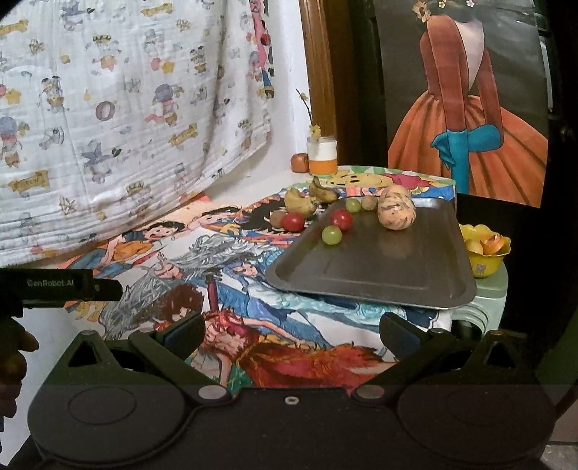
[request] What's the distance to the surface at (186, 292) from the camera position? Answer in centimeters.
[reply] 25.4
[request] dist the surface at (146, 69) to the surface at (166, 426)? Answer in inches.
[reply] 20.8
